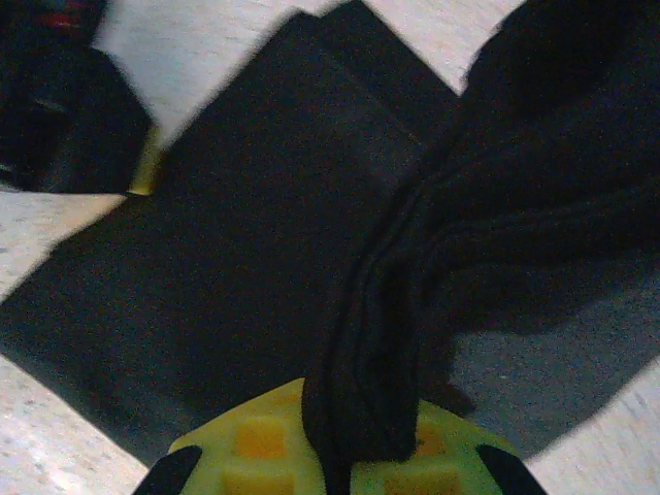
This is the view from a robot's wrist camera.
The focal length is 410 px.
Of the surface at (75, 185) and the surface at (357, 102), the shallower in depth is the surface at (75, 185).
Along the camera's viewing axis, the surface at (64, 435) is nineteen centimetres out.
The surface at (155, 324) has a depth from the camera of twenty centimetres.
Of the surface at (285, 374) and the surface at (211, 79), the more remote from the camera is the surface at (211, 79).
